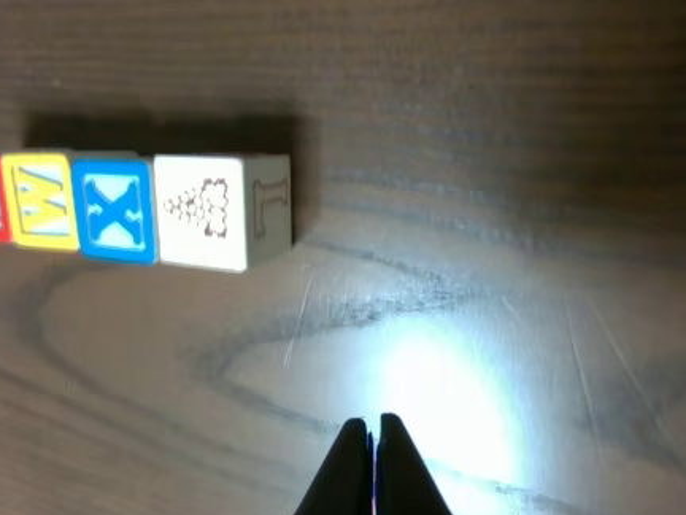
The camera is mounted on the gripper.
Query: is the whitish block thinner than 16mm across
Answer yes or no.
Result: No
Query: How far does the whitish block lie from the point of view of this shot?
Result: 140mm
